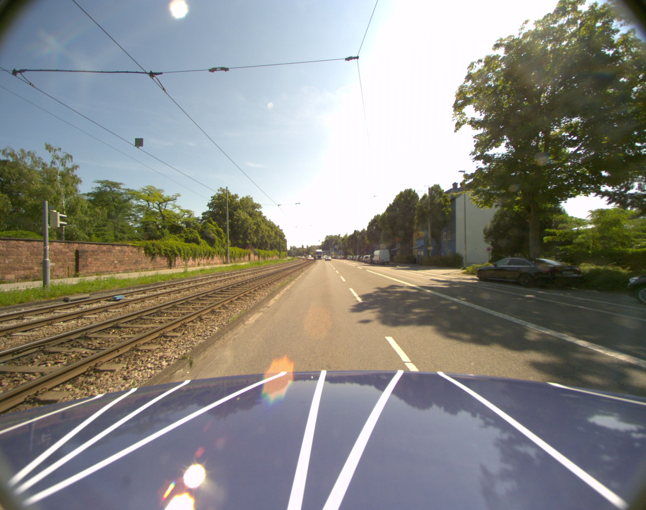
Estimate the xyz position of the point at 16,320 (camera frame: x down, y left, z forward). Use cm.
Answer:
(158, 778, 573)

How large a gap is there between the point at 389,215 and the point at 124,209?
6745 cm

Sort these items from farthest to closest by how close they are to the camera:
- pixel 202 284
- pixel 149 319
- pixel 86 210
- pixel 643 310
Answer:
pixel 86 210 > pixel 202 284 > pixel 643 310 > pixel 149 319

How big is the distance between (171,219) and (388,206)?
38.5m

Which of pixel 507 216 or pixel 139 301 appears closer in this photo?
pixel 139 301

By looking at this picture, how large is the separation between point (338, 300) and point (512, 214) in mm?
17208

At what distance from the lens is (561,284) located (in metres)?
9.88

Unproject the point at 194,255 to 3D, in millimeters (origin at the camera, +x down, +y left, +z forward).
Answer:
(-261, 14346, 25077)

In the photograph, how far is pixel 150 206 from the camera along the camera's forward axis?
45703 millimetres

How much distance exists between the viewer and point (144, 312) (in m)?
6.86

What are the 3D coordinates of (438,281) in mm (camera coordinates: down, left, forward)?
(1461, -7036, 13954)

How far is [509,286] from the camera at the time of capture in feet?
40.1

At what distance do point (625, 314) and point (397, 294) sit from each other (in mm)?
6119

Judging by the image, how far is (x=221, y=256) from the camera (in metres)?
32.6

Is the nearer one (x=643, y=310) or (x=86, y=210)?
(x=643, y=310)

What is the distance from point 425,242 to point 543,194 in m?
22.3

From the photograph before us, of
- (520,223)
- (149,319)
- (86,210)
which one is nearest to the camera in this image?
(149,319)

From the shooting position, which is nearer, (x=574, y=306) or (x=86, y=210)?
(x=574, y=306)

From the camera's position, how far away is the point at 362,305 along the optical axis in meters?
7.29

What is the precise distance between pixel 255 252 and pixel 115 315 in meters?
45.8

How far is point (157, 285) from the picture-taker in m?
11.6

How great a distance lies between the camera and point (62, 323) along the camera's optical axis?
5.45m

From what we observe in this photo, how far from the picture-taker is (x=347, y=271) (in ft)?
70.1
